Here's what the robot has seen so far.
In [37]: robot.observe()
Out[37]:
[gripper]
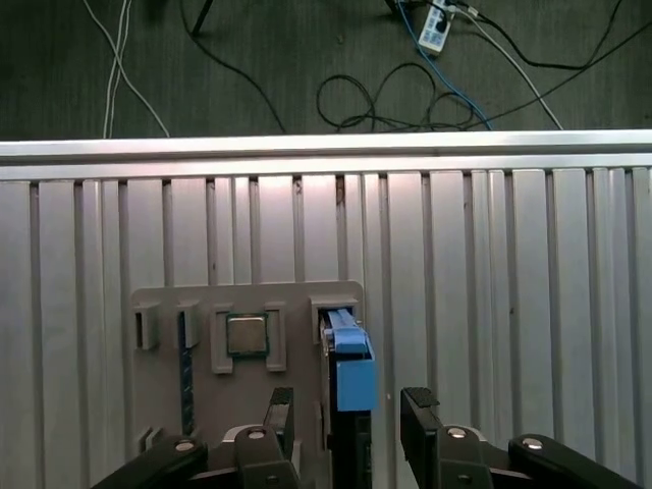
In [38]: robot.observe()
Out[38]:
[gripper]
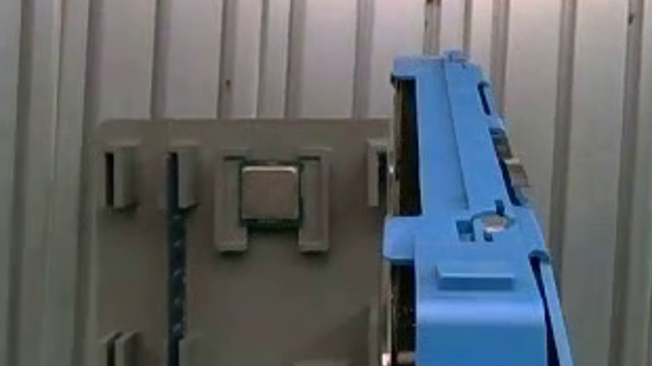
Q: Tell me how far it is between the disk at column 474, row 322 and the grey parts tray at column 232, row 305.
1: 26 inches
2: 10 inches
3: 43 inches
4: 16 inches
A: 4
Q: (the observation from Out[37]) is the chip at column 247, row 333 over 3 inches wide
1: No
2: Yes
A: 1
